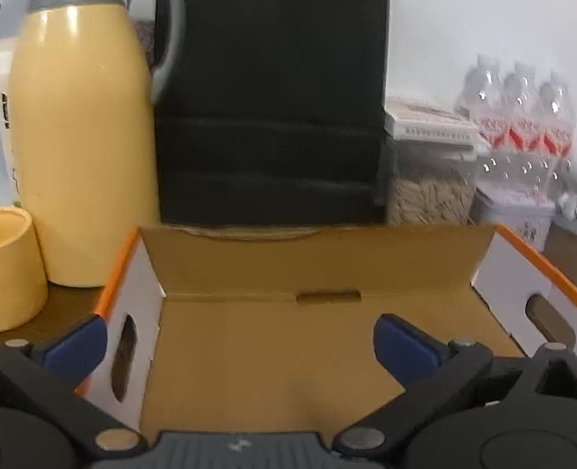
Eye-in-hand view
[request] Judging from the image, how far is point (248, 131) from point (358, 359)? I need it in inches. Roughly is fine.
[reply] About 10 inches, straight-line.
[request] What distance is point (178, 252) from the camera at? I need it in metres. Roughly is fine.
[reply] The camera is 0.32 metres from point (178, 252).
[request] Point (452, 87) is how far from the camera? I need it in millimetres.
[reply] It's roughly 515 millimetres from the lens.
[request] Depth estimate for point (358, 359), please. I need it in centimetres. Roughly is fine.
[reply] Looks like 30 centimetres.
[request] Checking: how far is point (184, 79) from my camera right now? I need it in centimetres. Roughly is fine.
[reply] Approximately 42 centimetres.
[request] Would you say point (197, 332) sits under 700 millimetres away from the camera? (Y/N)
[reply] Y
